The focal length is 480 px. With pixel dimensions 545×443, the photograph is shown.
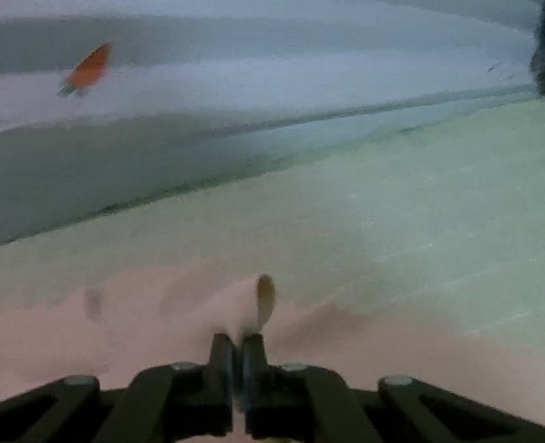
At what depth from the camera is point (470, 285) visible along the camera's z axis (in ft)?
1.08

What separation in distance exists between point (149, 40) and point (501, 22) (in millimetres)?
419

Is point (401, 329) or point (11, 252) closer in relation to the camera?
point (401, 329)

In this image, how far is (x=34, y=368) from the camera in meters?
0.34

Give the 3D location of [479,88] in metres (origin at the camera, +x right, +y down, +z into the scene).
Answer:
(0.248, -0.157, 0.523)

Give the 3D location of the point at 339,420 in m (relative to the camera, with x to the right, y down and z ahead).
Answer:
(0.011, 0.032, 0.073)

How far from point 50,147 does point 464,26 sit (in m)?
0.49

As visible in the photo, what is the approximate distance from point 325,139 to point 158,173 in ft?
0.61

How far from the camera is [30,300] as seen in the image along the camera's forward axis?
42.2 cm

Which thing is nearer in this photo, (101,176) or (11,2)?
(11,2)

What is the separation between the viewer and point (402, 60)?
0.51 meters

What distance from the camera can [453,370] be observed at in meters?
0.28

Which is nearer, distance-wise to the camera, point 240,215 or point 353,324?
point 353,324

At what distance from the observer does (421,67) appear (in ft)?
1.67

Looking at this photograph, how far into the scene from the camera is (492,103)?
0.53 m

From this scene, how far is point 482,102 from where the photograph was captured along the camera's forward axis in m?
0.53

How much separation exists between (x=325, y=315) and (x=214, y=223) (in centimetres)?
16.7
